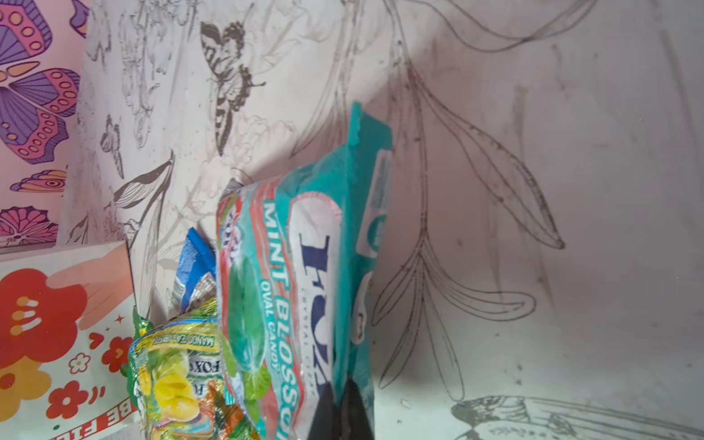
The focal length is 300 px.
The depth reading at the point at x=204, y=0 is 22 cm.
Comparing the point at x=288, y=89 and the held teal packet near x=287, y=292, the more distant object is the point at x=288, y=89.
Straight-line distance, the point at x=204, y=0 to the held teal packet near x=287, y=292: 22 cm.
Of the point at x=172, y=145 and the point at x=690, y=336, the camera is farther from the point at x=172, y=145.
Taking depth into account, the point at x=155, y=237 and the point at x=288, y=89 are 24 cm apart.
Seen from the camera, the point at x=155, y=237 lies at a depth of 31 cm.
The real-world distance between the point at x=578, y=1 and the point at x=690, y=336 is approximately 9 cm.
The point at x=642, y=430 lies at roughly 9 cm from the camera.
